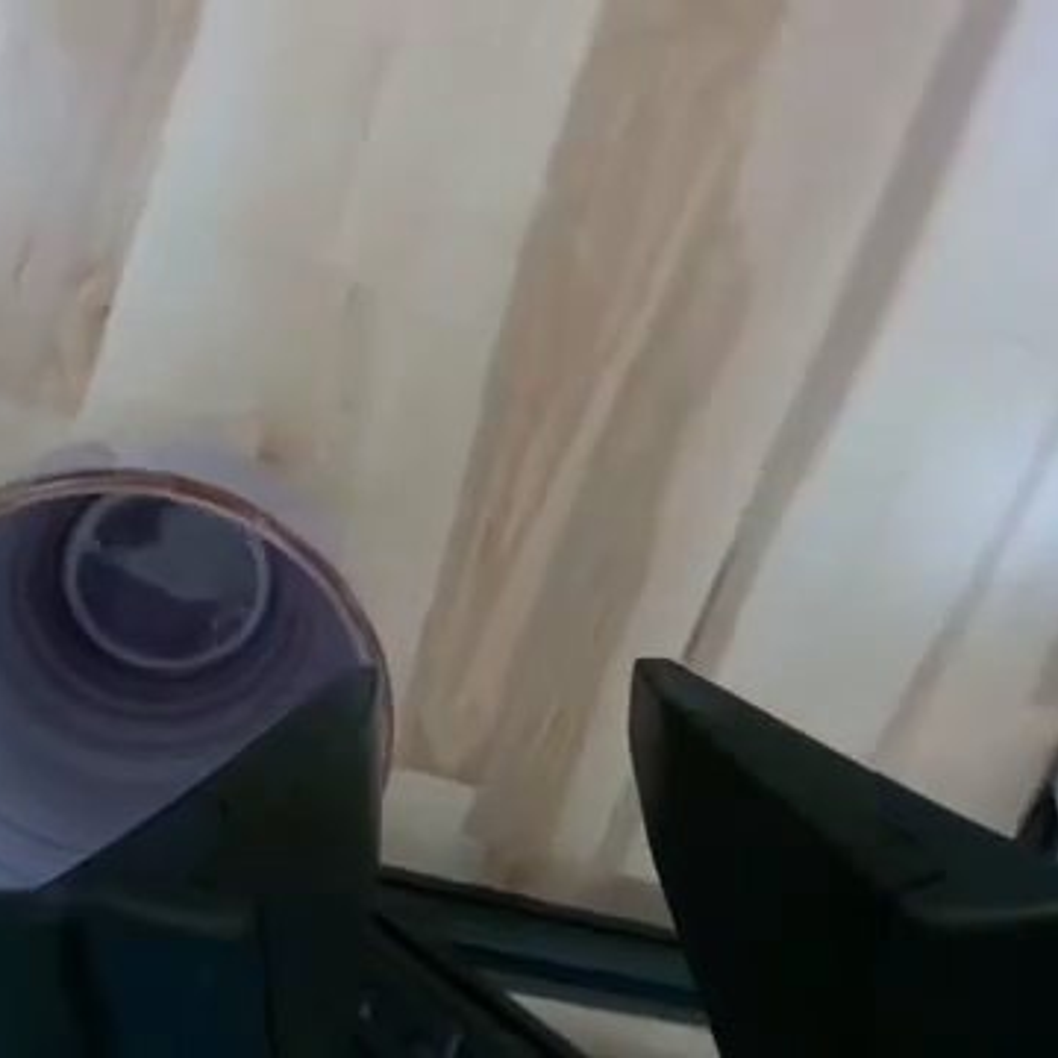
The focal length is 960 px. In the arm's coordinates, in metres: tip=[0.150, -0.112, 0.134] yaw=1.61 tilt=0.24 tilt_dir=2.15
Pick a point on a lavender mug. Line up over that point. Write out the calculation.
Lavender mug: pixel (107, 618)
Going straight down, the gripper lands at: (338, 489)
Error right in the image ≈ -0.059 m
Error up in the image ≈ -0.027 m
Image right, in the arm's axes = (cos(yaw), sin(yaw)) = (cos(1.61), sin(1.61)) = (-0.039, 0.999)
Image up, in the arm's axes = (-sin(yaw), cos(yaw)) = (-0.999, -0.039)
Move = error right · image right + error up · image up = -0.059 · (-0.039, 0.999) + (-0.027) · (-0.999, -0.039) = (0.029, -0.058) m
Goal = tip + move = (0.150, -0.112) + (0.029, -0.058) = (0.179, -0.170) m
Length of the move = √(0.029² + (-0.058)²) = 0.065 m
Lined up before moving (within 0.02 m)? 0.065 ≥ 0.02, so no
